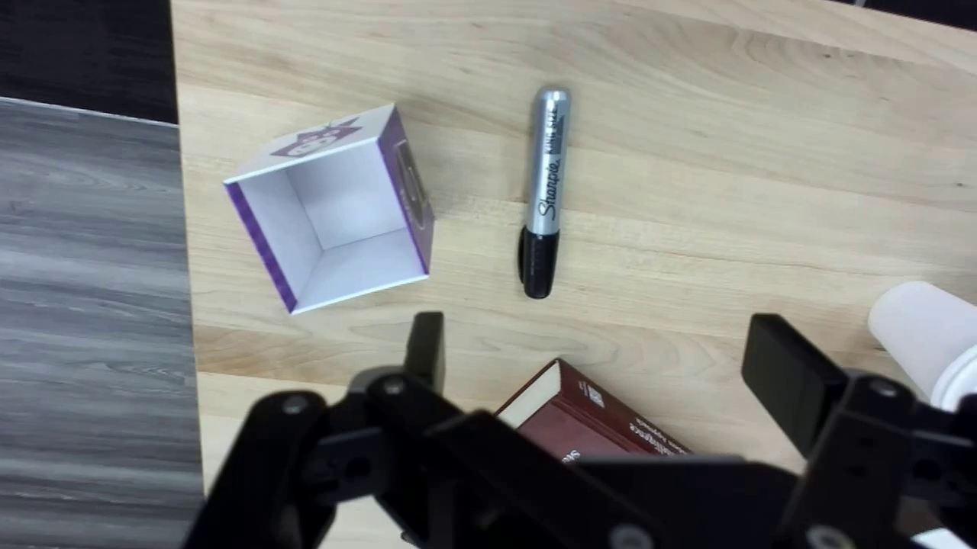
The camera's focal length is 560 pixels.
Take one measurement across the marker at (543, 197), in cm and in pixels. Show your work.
Real size ≈ 13.9 cm
Opposite edges: (533, 297), (555, 87)
Size in pixels = √((555 - 533)² + (297 - 87)²) = 211 px
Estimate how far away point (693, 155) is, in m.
0.364
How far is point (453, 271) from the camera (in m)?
0.395
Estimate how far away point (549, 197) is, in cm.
35.0
